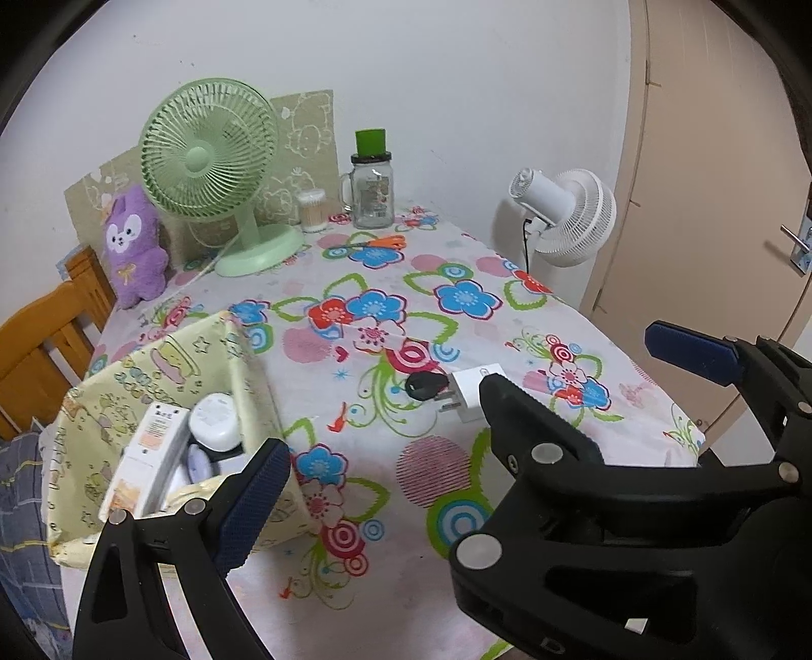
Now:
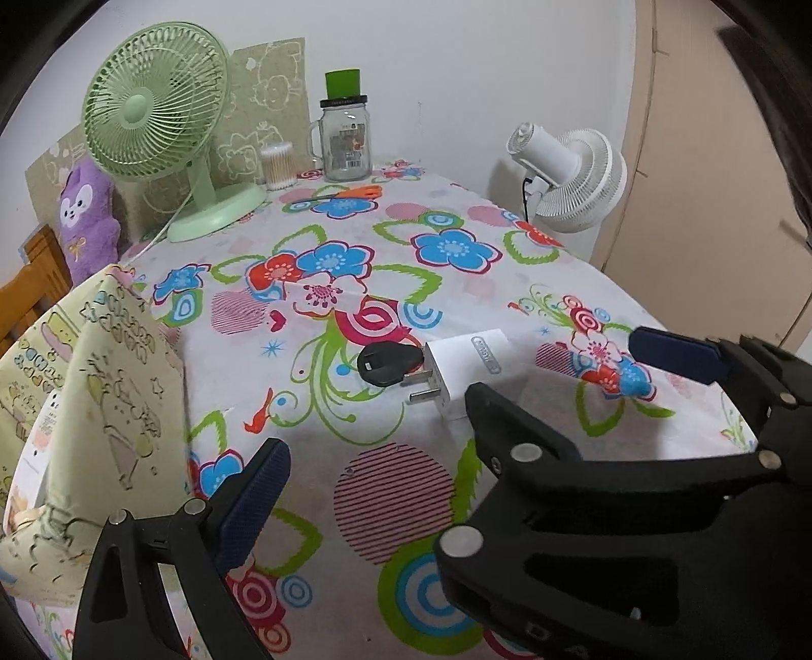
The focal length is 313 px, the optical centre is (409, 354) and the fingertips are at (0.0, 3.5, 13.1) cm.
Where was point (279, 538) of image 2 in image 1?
[361, 496]
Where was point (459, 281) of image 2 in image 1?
[470, 325]
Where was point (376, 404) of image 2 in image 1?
[419, 412]
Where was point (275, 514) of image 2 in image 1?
[357, 482]
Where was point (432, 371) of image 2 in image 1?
[455, 391]
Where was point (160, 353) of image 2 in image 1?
[261, 377]
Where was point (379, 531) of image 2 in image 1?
[425, 488]
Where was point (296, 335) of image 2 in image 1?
[357, 365]
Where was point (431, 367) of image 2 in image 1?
[454, 388]
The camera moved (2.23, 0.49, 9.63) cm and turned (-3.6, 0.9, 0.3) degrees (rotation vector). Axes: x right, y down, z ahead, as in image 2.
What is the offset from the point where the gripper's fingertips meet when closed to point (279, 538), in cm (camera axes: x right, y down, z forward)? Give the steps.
Same point in image 1: (361, 496)
Lens distortion: too large to triangulate
Depth by eye: about 11.8 cm
Right of the camera: about -6.0 cm
Down from the camera: about 8.5 cm
From the fingertips = (right, down, depth) - fingertips = (-6.0, 8.5, 11.8) - (0.0, 3.5, 13.1) = (-6.0, 5.0, -1.3) cm
Would closing now pinch that exact spot? no
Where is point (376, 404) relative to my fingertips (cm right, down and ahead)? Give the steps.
Same point in image 1: (419, 412)
Lens distortion: small
Corrected for the turn = (419, 412) rotated by (3.6, -0.9, -0.3) degrees = (414, 392)
Disparity in x = 414 - 376 = 38 px
Pixels from centre = 414 - 409 = 5 px
Depth = (focal length * move right - pixels from centre * move ahead) / disparity = (313 * 2.23 - 5 * 9.63) / 38 = (697.99 - 48.15) / 38 = 649.84 / 38 = 17.1 cm
Right of the camera = (x - centre x) * depth / focal length = (376 - 409) * 17.1 / 313 = -1.8 cm
Down from the camera = (y - centre y) * depth / focal length = (404 - 354) * 17.1 / 313 = 2.7 cm
From the fingertips = (right, down, depth) - fingertips = (-1.8, 2.7, 17.1) - (0.0, 3.5, 13.1) = (-1.8, -0.8, 4.0) cm
Would closing now pinch that exact spot? no
